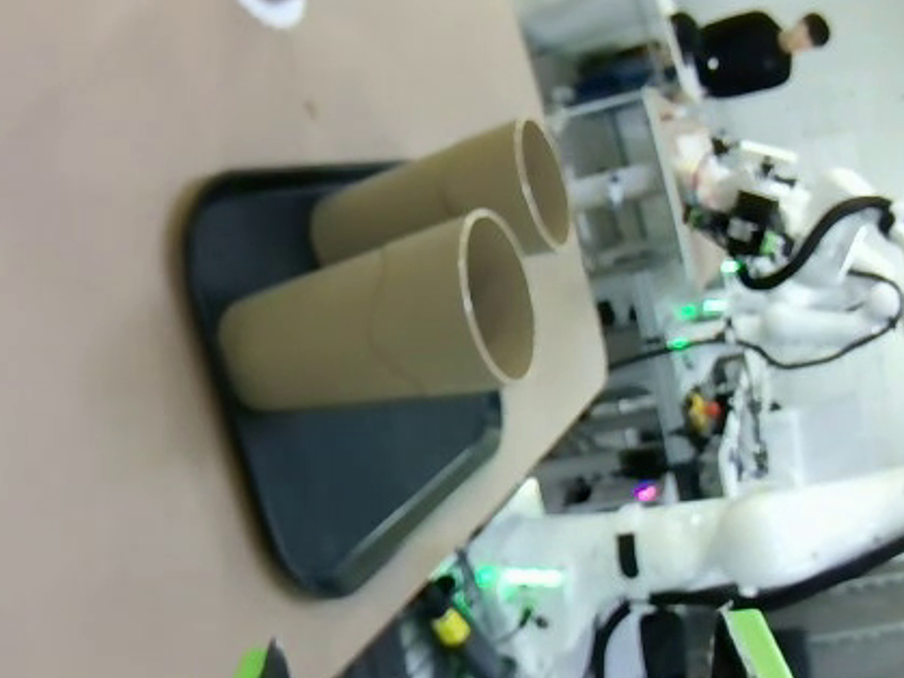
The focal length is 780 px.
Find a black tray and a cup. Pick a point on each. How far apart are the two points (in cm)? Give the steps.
Black tray: at (346, 480), depth ≈ 50.5 cm
Cup: at (428, 314), depth ≈ 34.5 cm
Difference across the image ≈ 11.4 cm
Depth difference = 50.5 - 34.5 = 16.0 cm
Straight-line distance = √(difference across the image² + depth difference²) = √(11.4² + 16.0²) = 19.6 cm
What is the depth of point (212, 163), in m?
0.44
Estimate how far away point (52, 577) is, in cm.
30.5
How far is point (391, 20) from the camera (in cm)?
67.6
